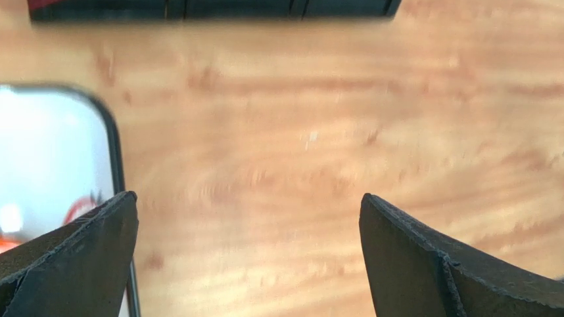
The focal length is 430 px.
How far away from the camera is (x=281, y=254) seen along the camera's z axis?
1.327ft

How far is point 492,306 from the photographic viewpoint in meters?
0.07

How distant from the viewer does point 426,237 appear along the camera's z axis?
0.10 metres

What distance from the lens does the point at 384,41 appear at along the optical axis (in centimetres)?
50.9

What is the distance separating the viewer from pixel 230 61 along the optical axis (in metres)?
0.41

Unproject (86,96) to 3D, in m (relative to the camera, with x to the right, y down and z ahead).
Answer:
(-0.156, -0.050, 0.328)

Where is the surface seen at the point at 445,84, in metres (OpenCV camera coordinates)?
(0.202, -0.092, 0.544)

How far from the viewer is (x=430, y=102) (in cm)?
52.7

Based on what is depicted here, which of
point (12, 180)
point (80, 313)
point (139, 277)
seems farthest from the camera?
point (139, 277)

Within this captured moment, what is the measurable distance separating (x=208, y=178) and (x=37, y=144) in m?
0.14

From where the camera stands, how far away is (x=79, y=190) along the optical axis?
326mm

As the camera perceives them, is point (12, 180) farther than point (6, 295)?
Yes

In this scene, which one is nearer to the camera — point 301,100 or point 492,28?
point 301,100

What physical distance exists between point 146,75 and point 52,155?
0.10 metres

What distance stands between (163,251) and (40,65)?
183 millimetres

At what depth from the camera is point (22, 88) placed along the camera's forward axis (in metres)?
0.31

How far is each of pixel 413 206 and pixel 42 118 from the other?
0.38 m
